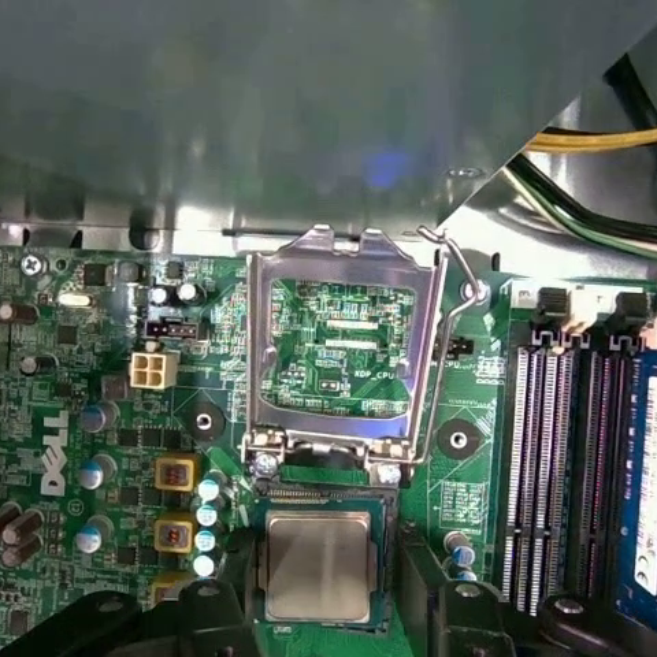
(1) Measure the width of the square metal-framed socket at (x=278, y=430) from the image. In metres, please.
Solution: Looks like 0.047 metres.
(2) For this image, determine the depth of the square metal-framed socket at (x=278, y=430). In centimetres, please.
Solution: 15.7 centimetres, roughly.
